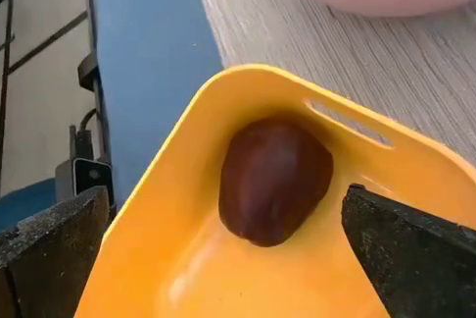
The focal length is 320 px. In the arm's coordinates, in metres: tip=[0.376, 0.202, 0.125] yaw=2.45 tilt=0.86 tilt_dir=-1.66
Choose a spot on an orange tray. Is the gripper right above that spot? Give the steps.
Orange tray: pixel (177, 269)
Where the gripper would land: (289, 214)
Error right in the picture ≈ -0.100 m
Error up in the picture ≈ -0.033 m
Picture right, in the arm's axes = (cos(yaw), sin(yaw)) = (cos(2.45), sin(2.45)) = (-0.770, 0.638)
Picture up, in the arm's axes = (-sin(yaw), cos(yaw)) = (-0.638, -0.770)
Move = error right · picture right + error up · picture up = -0.100 · (-0.770, 0.638) + (-0.033) · (-0.638, -0.770) = (0.098, -0.038) m
Goal = tip + move = (0.376, 0.202) + (0.098, -0.038) = (0.474, 0.164) m
Distance to move = √(0.098² + (-0.038)²) = 0.105 m
Lined up (within 0.02 m)? 0.105 ≥ 0.02, so no
